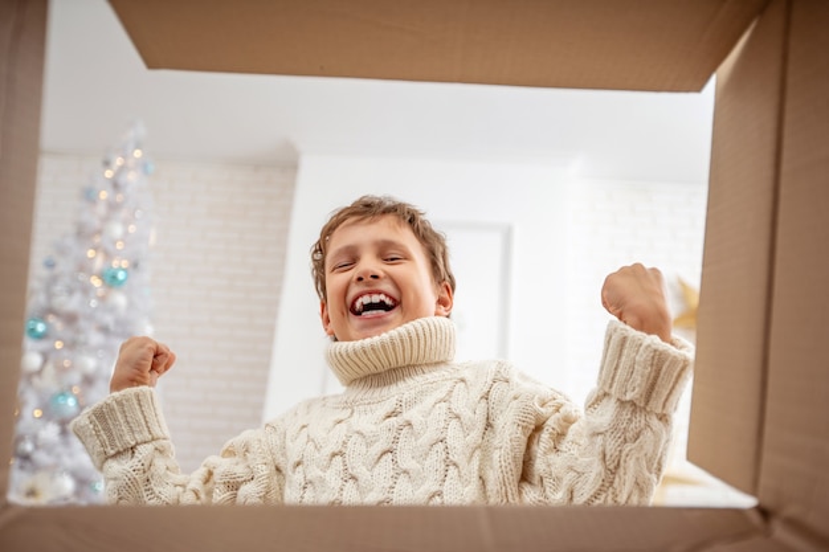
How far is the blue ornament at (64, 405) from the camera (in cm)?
287.0
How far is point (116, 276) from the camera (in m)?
3.057
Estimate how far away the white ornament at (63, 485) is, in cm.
286.7
